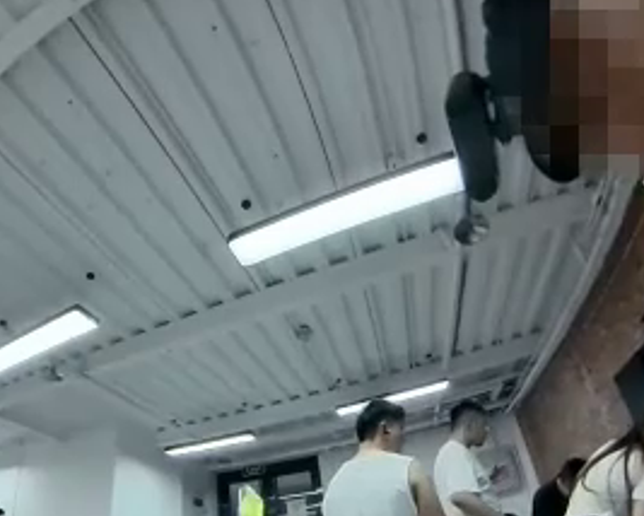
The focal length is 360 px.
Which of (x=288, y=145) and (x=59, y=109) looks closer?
(x=59, y=109)

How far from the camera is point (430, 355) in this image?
4.12 metres

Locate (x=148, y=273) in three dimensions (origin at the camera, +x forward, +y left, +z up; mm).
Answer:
(2312, 1166, -67)

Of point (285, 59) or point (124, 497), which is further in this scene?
point (124, 497)

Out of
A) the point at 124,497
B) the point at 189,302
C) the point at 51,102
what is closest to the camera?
the point at 51,102

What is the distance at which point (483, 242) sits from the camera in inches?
105.81

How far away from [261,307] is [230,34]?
1.70m

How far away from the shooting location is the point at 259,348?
3.29 meters

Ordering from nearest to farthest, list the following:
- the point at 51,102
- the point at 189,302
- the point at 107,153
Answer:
the point at 51,102 < the point at 107,153 < the point at 189,302

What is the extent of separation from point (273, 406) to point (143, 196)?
318.7 centimetres

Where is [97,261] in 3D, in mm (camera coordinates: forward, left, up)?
(2122, 1441, 40)

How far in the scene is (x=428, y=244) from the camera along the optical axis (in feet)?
8.60

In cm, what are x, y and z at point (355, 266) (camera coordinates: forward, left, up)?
(263.5, -23.7, -5.6)

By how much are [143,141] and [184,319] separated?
4.741 feet

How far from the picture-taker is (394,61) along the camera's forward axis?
5.905ft

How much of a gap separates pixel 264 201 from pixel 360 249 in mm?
810

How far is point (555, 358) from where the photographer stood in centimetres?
393.4

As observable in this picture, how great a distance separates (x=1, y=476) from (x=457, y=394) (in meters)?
6.53

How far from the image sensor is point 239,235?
1.82 m

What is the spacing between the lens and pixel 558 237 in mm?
3073

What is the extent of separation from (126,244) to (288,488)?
12.606ft

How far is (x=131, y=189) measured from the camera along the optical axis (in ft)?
6.18

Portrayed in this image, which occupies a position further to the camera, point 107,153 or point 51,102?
point 107,153
